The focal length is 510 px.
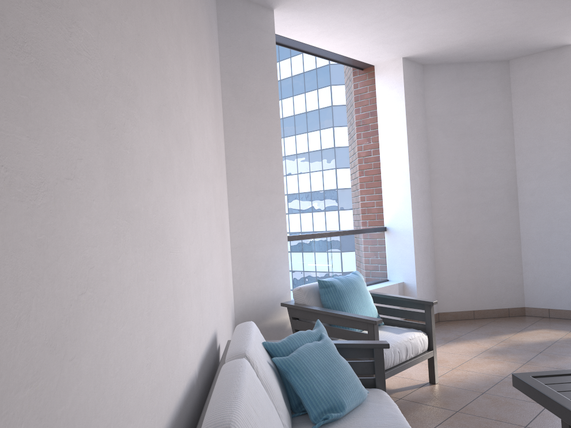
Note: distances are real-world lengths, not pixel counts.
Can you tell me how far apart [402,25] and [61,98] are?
14.1ft

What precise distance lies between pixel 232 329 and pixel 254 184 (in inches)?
42.2

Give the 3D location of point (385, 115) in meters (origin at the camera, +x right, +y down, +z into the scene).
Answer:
(1.10, -1.08, 5.61)

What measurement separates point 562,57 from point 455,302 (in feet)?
9.39

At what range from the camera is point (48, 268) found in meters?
0.66

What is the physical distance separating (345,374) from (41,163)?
182 cm

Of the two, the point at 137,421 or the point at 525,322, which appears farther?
the point at 525,322

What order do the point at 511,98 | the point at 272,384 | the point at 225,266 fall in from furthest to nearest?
1. the point at 511,98
2. the point at 225,266
3. the point at 272,384

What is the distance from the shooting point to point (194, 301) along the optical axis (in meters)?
1.84

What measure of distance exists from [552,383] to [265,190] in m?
2.30

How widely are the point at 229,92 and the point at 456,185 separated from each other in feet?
10.5

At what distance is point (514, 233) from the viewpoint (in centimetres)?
578

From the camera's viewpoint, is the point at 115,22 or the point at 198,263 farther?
the point at 198,263

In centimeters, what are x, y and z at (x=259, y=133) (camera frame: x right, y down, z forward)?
(-19, -60, 385)

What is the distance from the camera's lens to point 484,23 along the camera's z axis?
15.1 feet

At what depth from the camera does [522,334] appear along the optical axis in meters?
4.94

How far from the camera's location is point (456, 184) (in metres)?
5.77

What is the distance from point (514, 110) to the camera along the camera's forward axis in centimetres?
578

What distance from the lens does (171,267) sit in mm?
1467

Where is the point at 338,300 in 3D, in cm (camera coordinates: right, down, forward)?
(37, 61, 358)

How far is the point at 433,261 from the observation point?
572 centimetres

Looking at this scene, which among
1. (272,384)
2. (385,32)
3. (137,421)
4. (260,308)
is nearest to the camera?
(137,421)

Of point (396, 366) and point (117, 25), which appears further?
point (396, 366)
